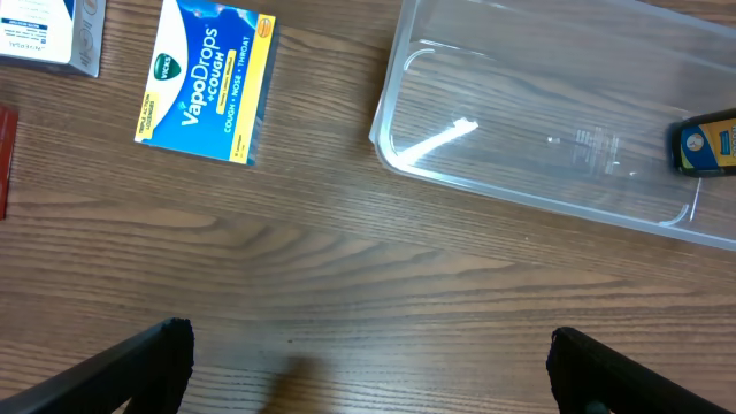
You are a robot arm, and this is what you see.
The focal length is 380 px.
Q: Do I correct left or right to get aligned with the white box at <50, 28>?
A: left
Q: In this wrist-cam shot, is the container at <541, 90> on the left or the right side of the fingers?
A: right
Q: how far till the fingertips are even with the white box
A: about 20.9 centimetres
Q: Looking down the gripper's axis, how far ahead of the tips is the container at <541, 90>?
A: about 26.5 centimetres
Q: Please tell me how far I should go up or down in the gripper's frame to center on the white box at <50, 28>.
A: 7.1 centimetres up
